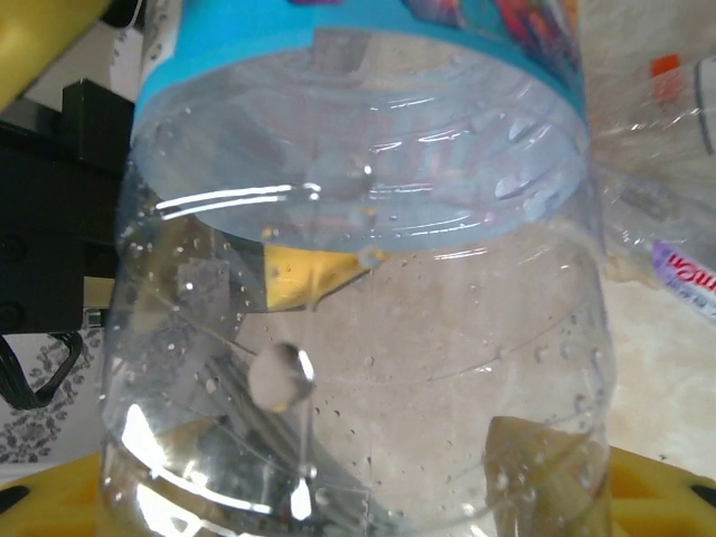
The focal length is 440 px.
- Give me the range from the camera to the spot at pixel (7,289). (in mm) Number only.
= 106
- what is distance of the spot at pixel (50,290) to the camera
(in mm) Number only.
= 115
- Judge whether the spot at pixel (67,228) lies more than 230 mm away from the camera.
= No.
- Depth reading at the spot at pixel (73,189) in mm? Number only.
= 124
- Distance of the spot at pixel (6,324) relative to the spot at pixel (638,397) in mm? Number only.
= 341
